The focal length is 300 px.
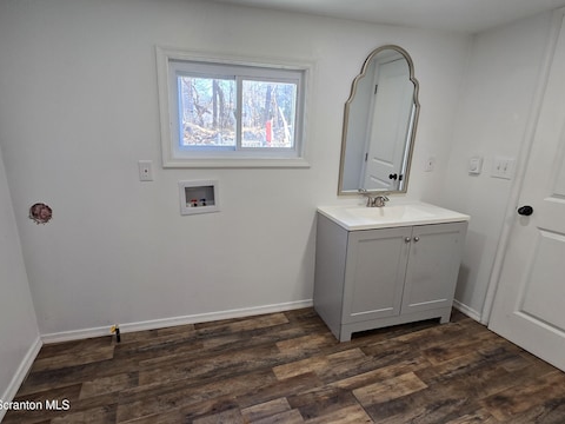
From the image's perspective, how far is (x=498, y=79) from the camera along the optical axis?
213 centimetres

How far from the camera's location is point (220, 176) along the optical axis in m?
1.97

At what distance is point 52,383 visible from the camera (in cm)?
159

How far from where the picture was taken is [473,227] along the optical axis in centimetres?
234

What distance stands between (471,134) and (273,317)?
6.62ft

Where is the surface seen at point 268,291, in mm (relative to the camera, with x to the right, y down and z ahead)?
(-111, 609, 2314)

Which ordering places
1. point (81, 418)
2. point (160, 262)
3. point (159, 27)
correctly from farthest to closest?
point (160, 262)
point (159, 27)
point (81, 418)

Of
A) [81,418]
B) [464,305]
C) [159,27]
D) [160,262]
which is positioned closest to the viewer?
[81,418]

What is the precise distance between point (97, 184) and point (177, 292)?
2.90 feet

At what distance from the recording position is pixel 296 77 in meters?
2.03

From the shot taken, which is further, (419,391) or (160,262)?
(160,262)

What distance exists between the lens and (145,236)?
1916 millimetres

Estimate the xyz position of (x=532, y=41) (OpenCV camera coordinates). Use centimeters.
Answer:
(153, -105, 192)

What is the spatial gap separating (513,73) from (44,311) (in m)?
3.38

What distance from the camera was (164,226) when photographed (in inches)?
76.3

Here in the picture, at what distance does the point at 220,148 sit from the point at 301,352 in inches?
56.3

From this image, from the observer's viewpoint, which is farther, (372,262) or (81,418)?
(372,262)

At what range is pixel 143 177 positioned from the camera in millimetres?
1819

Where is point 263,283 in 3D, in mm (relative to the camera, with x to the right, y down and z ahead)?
(-154, 539, 2281)

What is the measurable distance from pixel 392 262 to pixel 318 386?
892mm

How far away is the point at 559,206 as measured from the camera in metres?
1.83

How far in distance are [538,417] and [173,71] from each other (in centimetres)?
271

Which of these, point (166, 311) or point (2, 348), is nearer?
point (2, 348)
